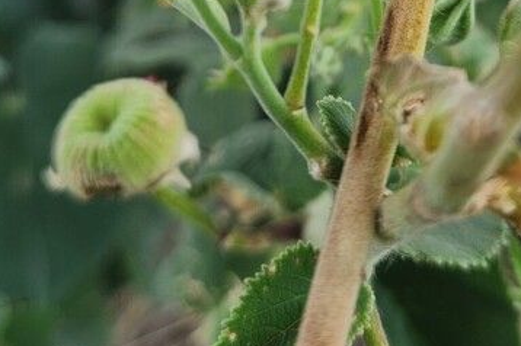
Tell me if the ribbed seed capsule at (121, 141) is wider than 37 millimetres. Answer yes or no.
no

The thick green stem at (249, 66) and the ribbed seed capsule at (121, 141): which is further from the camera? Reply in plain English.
The more distant is the ribbed seed capsule.

